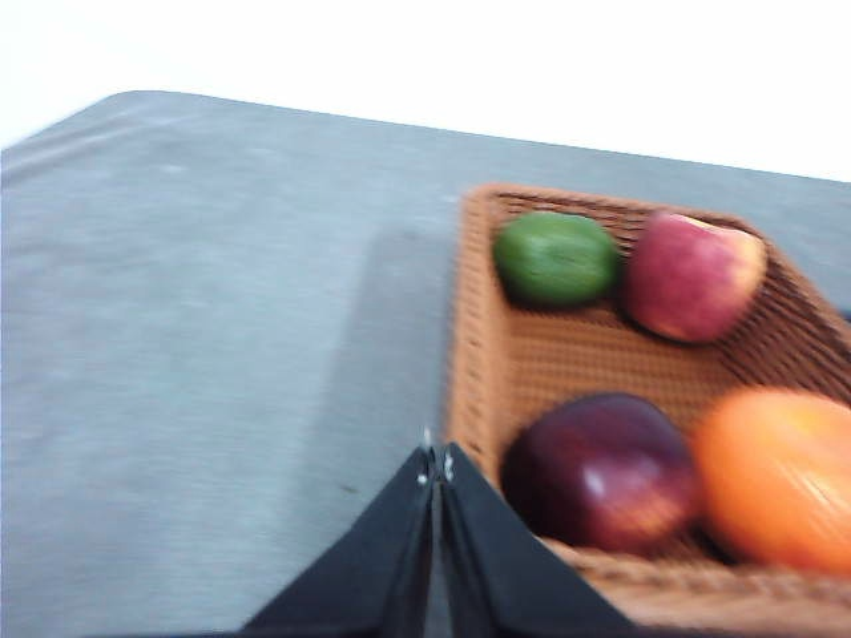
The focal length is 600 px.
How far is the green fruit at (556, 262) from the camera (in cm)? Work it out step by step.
True size ≈ 5.7 cm
Opposite edges: (556, 213), (556, 307)
Size in pixels = 307 − 213 = 94 px
Distance = focal length × true size / size in pixels = 600 × 5.7 / 94 = 36.4 cm
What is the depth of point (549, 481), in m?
0.20
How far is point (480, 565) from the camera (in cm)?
8.2
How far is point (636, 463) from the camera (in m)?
0.20
